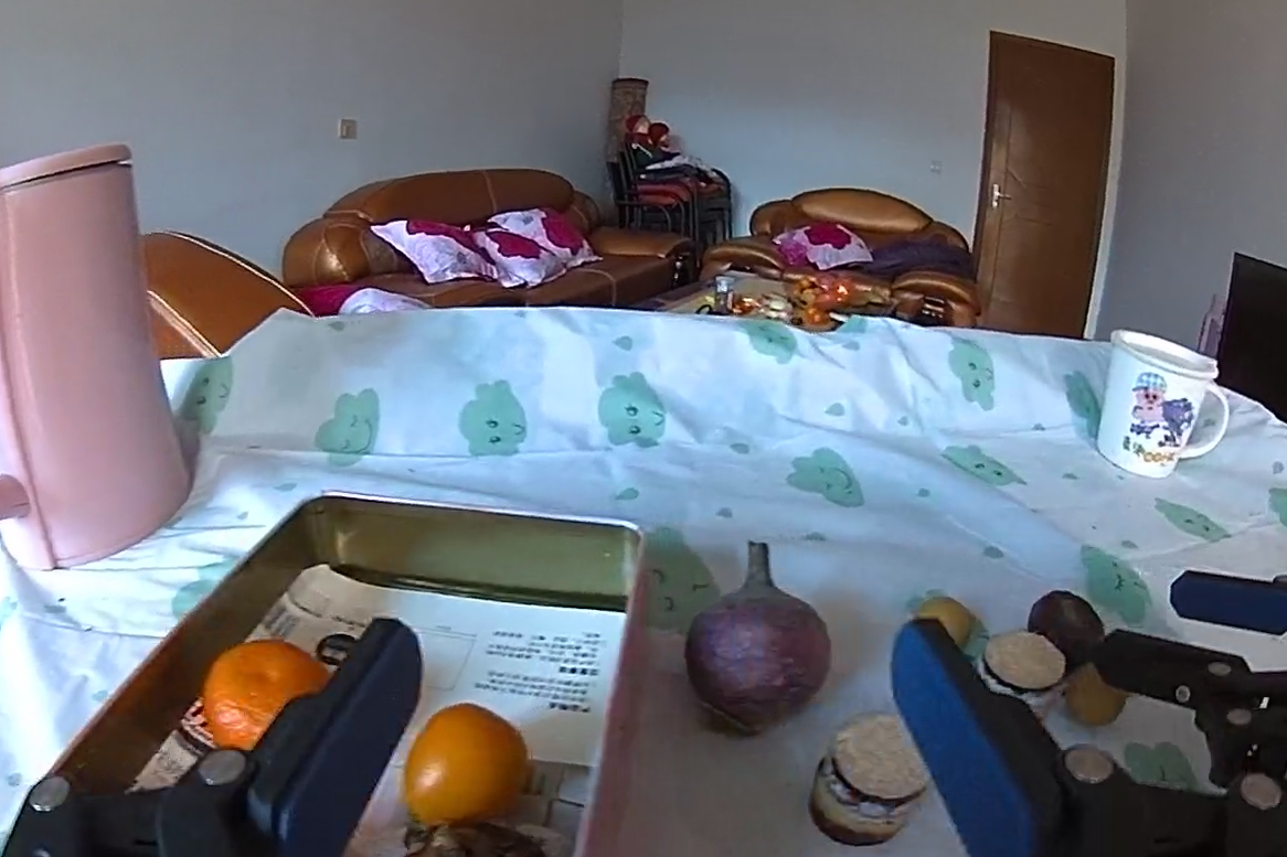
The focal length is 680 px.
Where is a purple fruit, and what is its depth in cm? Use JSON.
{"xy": [755, 649], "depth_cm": 20.8}
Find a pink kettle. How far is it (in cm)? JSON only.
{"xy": [74, 425], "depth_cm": 25.3}
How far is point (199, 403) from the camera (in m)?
0.388
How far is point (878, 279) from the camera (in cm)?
329.7
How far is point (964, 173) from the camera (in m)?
3.782
